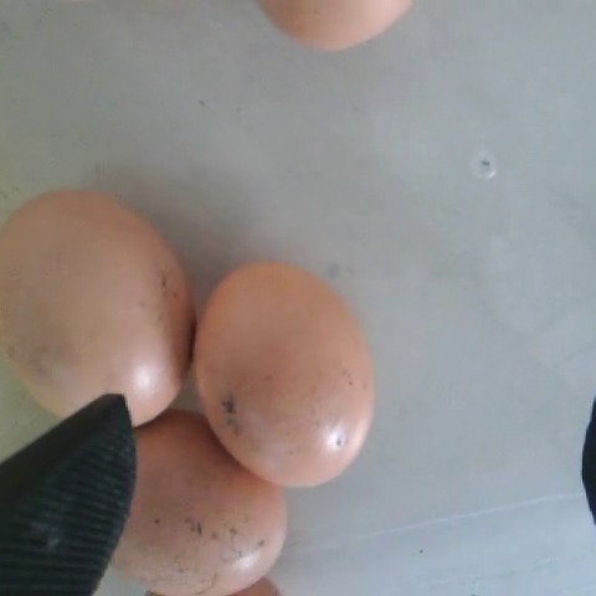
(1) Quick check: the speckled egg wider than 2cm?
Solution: Yep
